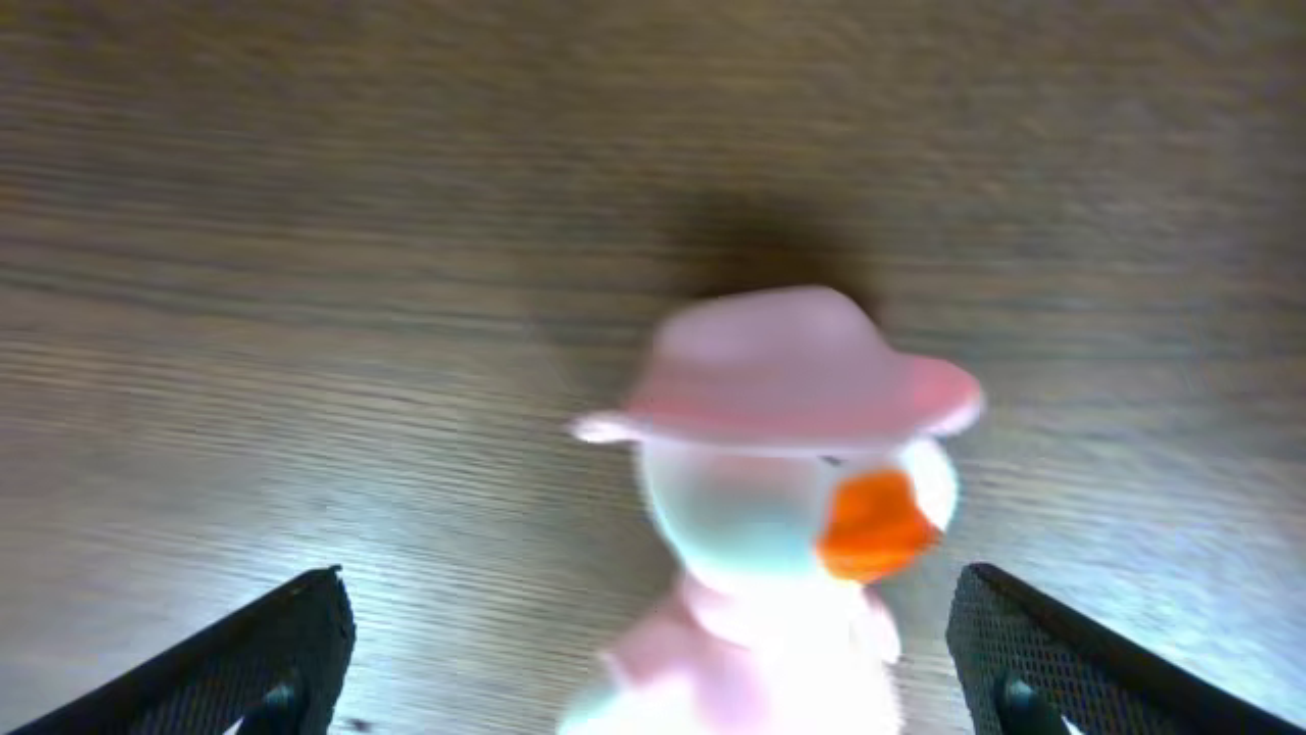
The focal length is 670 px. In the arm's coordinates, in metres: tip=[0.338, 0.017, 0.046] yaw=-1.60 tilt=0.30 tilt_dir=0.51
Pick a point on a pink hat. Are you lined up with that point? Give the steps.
Pink hat: pixel (782, 376)
Spot straight below the gripper: (663, 558)
Offset right in the image ≈ 0.018 m
Offset up in the image ≈ 0.030 m
Image right, in the arm's axes = (cos(yaw), sin(yaw)) = (cos(-1.60), sin(-1.60)) = (-0.029, -1.000)
Image up, in the arm's axes = (-sin(yaw), cos(yaw)) = (1.000, -0.029)
Move = offset right · image right + offset up · image up = 0.018 · (-0.029, -1.000) + 0.030 · (1.000, -0.029) = (0.029, -0.019) m
New position = tip + move = (0.338, 0.017) + (0.029, -0.019) = (0.367, -0.002) m
Length of the move = √(0.029² + (-0.019)²) = 0.035 m
Lined up (within 0.02 m)? 0.035 ≥ 0.02, so no
